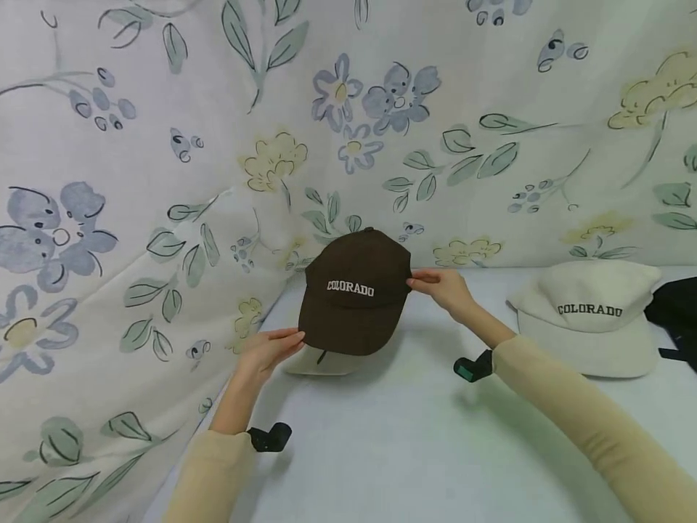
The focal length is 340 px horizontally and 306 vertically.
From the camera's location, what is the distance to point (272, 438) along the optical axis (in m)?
0.429

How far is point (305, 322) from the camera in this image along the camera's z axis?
53.9cm

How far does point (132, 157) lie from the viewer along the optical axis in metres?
0.410

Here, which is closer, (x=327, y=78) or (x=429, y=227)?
(x=327, y=78)

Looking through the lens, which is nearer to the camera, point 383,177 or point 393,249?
point 393,249

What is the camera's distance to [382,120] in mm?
522

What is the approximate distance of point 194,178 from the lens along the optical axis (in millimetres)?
504

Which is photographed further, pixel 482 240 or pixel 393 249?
pixel 482 240

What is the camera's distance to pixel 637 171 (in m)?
0.505

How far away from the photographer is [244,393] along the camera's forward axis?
0.422 m

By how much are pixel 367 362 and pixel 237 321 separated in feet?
0.820

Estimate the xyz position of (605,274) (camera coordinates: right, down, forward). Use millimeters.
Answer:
(397, 23, 520)

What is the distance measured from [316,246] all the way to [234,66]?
40.1 centimetres

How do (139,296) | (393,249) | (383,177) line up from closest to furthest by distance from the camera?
1. (139,296)
2. (393,249)
3. (383,177)

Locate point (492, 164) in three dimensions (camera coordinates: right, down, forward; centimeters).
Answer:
(23.4, -17.4, 54.8)

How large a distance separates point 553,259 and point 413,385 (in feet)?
1.297

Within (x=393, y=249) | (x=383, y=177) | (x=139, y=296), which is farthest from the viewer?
(x=383, y=177)

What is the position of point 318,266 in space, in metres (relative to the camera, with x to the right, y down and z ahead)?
(-0.050, 0.010, 0.571)

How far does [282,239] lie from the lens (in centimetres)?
68.0

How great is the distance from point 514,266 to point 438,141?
1.100 ft

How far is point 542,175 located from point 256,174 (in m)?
0.474

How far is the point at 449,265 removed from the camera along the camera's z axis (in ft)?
2.410

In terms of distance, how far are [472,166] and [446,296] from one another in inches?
9.86
